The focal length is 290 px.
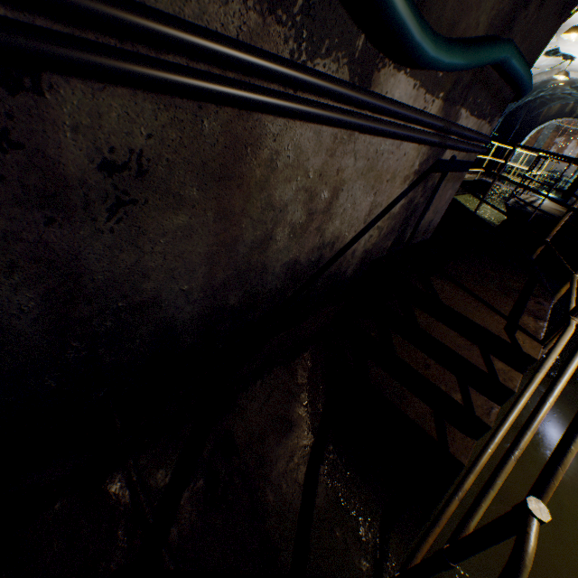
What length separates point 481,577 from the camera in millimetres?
1748

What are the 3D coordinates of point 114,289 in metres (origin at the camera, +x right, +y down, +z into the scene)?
(-0.65, 0.00, 1.07)

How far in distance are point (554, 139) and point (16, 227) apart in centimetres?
3721

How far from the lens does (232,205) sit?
4.02ft

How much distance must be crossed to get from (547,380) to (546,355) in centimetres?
228

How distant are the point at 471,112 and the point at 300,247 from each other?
1.95 m

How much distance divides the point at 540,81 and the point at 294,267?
15.7 meters

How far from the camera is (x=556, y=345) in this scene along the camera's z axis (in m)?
1.87

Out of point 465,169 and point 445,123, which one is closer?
point 445,123

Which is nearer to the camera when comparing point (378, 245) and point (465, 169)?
point (378, 245)

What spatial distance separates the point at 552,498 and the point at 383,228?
251 centimetres

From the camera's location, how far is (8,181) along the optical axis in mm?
709

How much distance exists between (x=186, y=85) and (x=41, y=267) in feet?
2.22

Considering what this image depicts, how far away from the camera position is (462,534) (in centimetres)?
122

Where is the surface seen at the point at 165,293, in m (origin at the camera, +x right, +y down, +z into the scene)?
(-0.53, 0.02, 1.25)

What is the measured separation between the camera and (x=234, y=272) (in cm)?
147

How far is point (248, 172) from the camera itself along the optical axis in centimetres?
119

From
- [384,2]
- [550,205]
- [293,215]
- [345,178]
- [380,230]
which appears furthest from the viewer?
[550,205]

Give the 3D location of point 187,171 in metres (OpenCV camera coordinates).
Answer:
(-0.35, -0.41, 1.00)

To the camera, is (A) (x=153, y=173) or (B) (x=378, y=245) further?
(B) (x=378, y=245)

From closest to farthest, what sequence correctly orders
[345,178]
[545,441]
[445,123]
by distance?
1. [345,178]
2. [445,123]
3. [545,441]

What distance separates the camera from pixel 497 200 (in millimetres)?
14422

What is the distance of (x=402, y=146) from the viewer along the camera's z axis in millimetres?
1915
